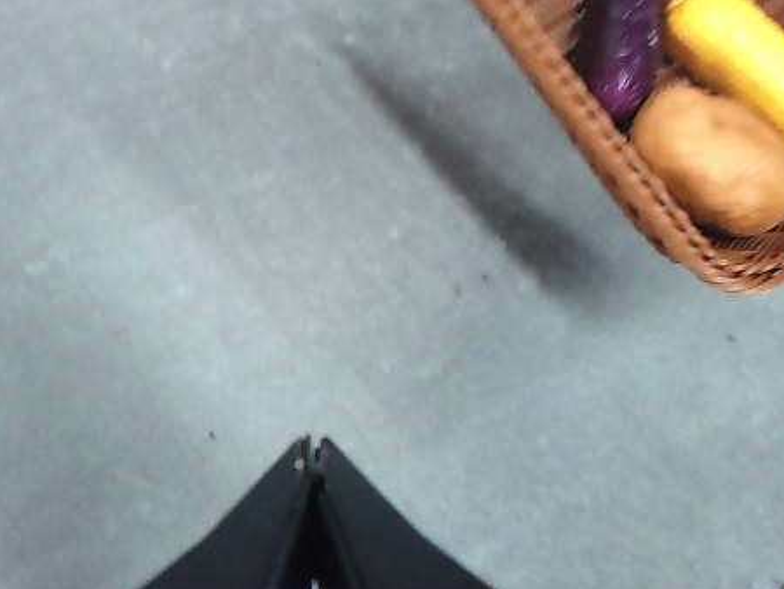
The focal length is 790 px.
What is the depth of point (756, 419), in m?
0.498
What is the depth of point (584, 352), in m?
0.515
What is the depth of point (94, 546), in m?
0.426
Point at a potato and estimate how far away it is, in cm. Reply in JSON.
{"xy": [718, 154], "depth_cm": 36.5}
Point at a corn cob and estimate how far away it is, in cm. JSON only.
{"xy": [762, 68], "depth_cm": 37.5}
